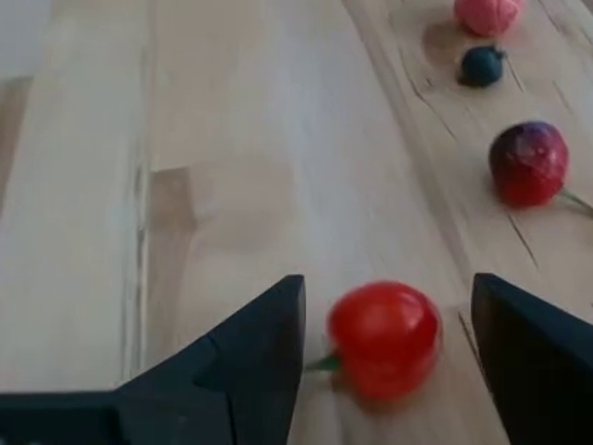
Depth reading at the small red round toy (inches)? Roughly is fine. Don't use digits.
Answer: four inches
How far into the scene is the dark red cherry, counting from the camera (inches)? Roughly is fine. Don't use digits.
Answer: five inches
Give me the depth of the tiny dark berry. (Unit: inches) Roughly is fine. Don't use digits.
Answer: six inches
